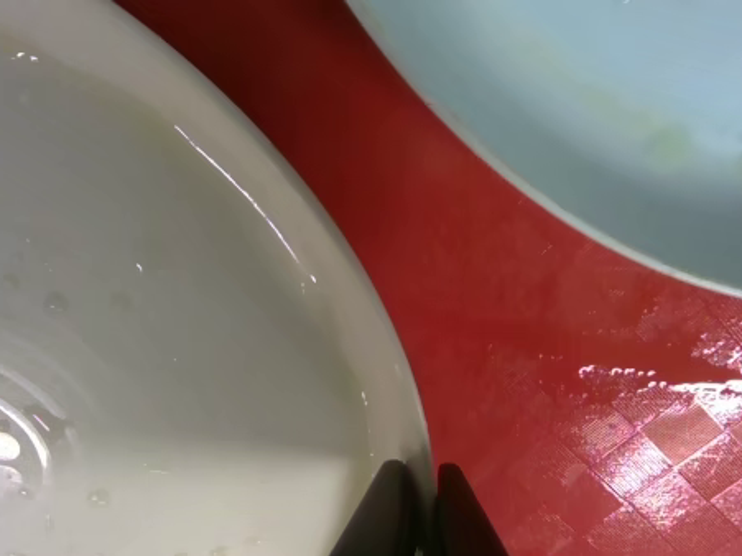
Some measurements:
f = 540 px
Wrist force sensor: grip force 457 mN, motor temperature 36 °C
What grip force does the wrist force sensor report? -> The sensor reports a grip force of 457 mN.
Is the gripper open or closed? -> Nearly closed, around a rim
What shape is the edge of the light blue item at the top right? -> Its edge is curved, like part of a circle.
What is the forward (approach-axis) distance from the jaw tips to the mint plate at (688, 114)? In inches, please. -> 0.6 in
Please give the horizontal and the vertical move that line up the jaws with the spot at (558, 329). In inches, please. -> 1.0 in to the right and 0.9 in up
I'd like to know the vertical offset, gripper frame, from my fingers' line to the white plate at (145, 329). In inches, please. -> 1.0 in up
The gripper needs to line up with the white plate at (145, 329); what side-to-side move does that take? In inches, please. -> 1.9 in to the left
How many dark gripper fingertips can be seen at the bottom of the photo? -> Two dark fingertips can be seen.
